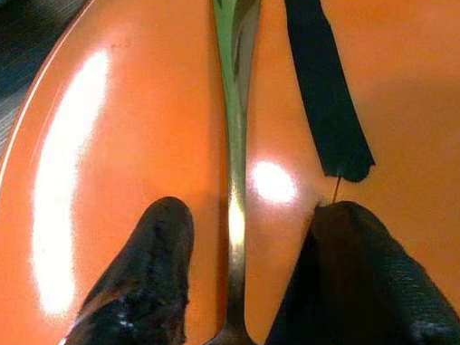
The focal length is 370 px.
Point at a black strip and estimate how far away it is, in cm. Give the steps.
Location: (322, 84)
Endpoints: (299, 85), (343, 71)
Span in pixels = √((343 − 299)² + (85 − 71)²) = 46 px
Physical span ≈ 1.5 cm
Distance = focal length × physical span / span in pixels = 370 × 1.5 / 46 = 12.1 cm
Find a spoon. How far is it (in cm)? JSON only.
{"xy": [235, 138], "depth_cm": 10.9}
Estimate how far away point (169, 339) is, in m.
0.073
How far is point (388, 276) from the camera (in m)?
0.067
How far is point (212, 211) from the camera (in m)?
0.108
